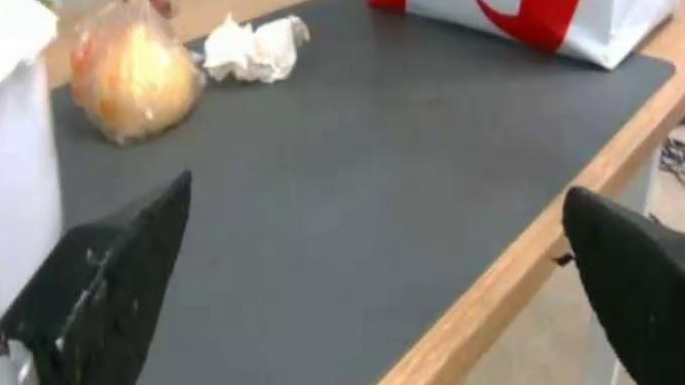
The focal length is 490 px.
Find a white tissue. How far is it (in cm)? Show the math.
Position in the image: (263, 54)
Edge pixels: (203, 47), (296, 50)
Apparent span = √((296 − 203)² + (50 − 47)²) = 93 px
Real span ≈ 8.0 cm
Depth = focal length × real span / apparent span = 490 × 8.0 / 93 = 42.2 cm
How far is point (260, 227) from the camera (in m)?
0.29
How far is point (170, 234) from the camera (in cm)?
11.5
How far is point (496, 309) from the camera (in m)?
0.25
